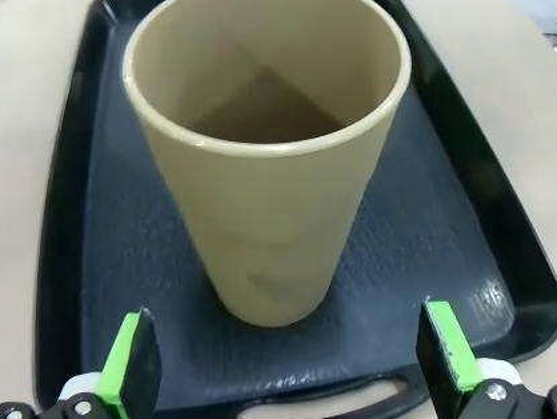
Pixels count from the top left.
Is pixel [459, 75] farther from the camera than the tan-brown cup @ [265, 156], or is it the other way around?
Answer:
pixel [459, 75]
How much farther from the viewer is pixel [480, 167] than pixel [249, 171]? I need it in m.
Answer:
0.175
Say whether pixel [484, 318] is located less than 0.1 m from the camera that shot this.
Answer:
no
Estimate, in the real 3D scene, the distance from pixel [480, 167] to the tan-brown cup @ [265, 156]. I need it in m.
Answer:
0.227
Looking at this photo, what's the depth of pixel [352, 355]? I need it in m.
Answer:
0.249
